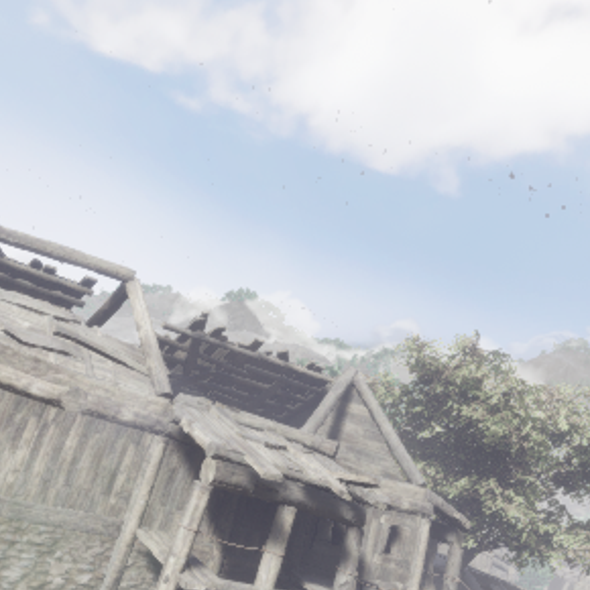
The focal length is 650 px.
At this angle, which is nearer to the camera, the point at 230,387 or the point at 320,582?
the point at 320,582

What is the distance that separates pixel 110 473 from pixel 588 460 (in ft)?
61.8

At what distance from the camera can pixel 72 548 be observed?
43.5 ft

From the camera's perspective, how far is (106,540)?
13.8m

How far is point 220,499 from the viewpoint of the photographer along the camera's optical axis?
15581 mm

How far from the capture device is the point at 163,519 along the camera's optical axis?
48.0 ft

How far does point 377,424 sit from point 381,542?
14.1 ft

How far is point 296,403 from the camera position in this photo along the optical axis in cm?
2545

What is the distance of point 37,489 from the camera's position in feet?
42.0

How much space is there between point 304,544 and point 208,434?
18.1 ft

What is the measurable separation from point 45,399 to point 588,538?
2314 centimetres

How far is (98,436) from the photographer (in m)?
13.8

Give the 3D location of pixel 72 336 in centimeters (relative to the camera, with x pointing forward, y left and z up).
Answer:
(1431, 518, -102)

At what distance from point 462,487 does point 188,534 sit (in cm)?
1564

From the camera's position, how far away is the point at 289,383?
944 inches

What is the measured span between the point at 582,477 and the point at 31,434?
74.2 feet

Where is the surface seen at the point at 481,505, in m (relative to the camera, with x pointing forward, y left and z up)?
(26.27, -7.01, -8.37)

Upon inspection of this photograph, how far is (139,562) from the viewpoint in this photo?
14231 mm

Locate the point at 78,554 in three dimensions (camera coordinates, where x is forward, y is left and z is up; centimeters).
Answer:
(1335, 477, -571)
